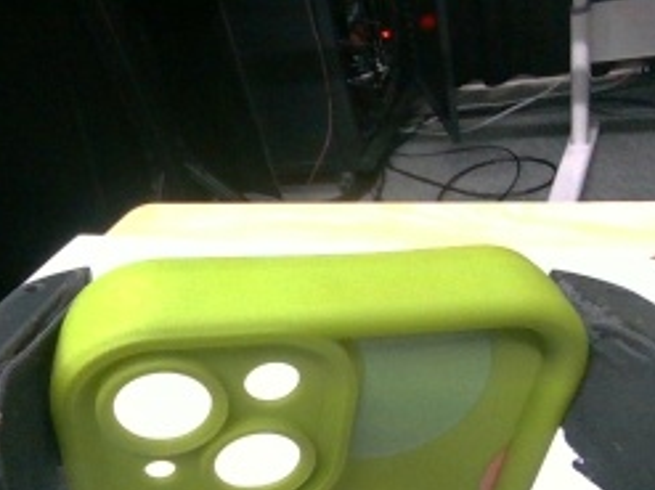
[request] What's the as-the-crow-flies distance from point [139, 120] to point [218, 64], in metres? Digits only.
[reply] 0.26
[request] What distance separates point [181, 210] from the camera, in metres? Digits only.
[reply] 0.64
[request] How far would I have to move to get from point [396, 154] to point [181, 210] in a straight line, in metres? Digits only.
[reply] 1.42
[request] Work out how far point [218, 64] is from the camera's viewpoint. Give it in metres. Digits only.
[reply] 1.52
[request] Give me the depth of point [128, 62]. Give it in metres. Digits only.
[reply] 1.43
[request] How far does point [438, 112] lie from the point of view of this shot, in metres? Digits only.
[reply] 1.87
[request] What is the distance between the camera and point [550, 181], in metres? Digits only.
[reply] 1.65
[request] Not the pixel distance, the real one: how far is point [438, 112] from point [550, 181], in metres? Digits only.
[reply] 0.42
